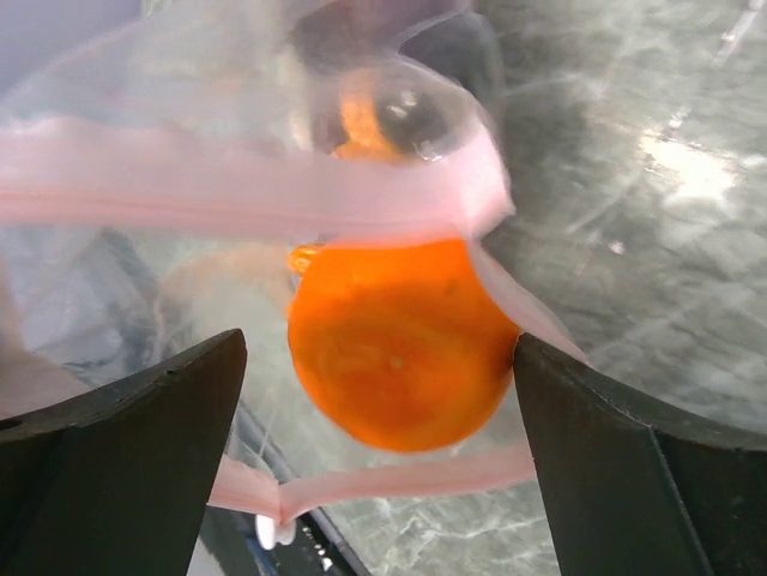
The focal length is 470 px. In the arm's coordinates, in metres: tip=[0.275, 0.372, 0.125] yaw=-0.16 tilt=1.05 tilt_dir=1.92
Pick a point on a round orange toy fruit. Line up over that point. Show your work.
Round orange toy fruit: pixel (400, 342)
Spot straight below the gripper: (376, 344)
Gap right in the picture ≈ 0.009 m
Gap up in the picture ≈ 0.001 m
Picture right, in the arm's axes = (cos(yaw), sin(yaw)) = (cos(-0.16), sin(-0.16)) = (0.987, -0.159)
Picture up, in the arm's axes = (-sin(yaw), cos(yaw)) = (0.159, 0.987)
Move = gap right · picture right + gap up · picture up = 0.009 · (0.987, -0.159) + 0.001 · (0.159, 0.987) = (0.009, 0.000) m
New position = tip + move = (0.275, 0.372) + (0.009, 0.000) = (0.284, 0.372) m
Distance to move = √(0.009² + 0.000²) = 0.009 m
Already lined up (within 0.02 m)? 0.009 < 0.02, so yes
